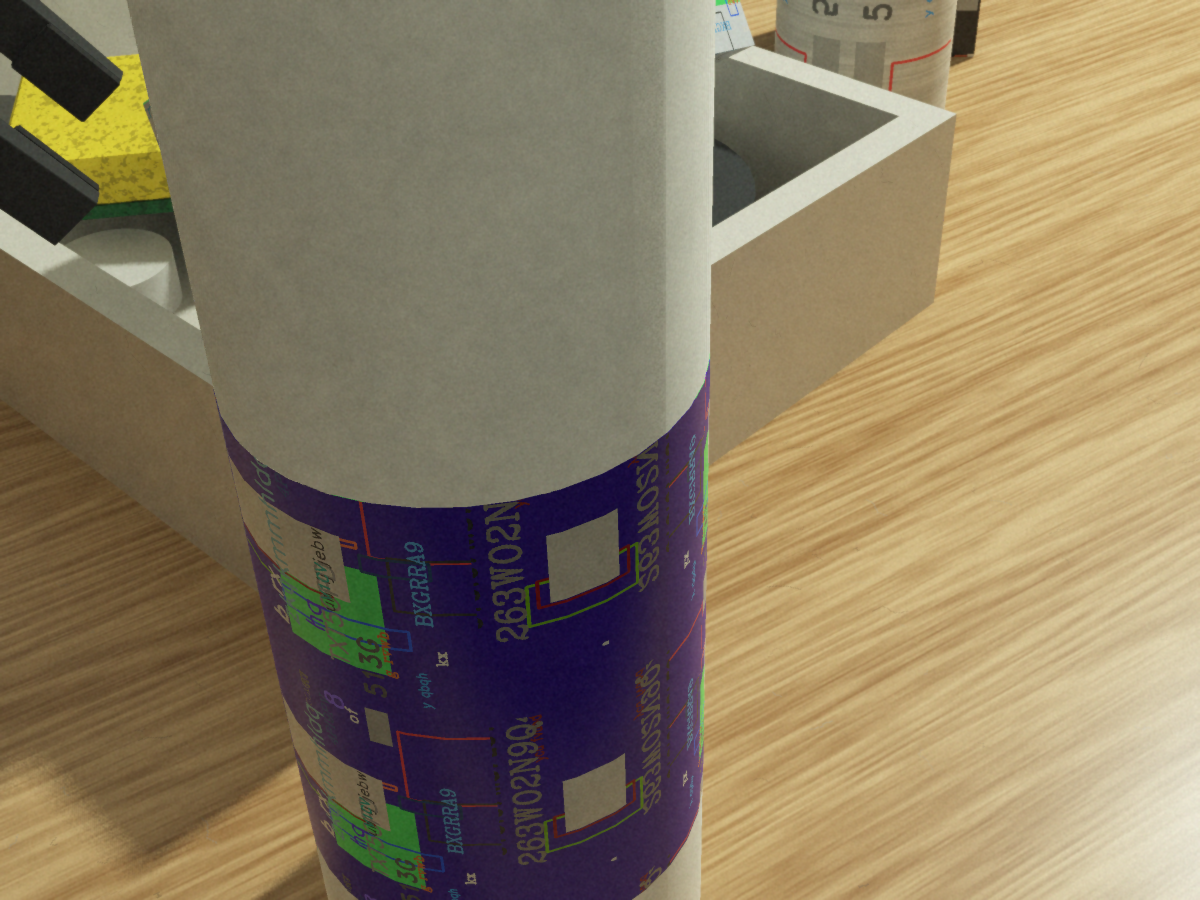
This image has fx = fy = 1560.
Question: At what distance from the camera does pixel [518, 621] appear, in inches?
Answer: 10.2 inches

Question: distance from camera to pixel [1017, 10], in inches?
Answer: 30.6 inches

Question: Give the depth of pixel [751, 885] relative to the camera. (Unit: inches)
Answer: 14.6 inches

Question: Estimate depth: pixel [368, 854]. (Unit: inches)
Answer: 12.1 inches

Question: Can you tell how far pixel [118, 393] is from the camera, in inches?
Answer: 18.1 inches

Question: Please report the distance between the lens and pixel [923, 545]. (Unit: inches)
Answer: 18.3 inches

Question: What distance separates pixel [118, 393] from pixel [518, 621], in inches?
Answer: 9.5 inches

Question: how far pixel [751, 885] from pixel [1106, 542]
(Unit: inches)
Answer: 6.5 inches

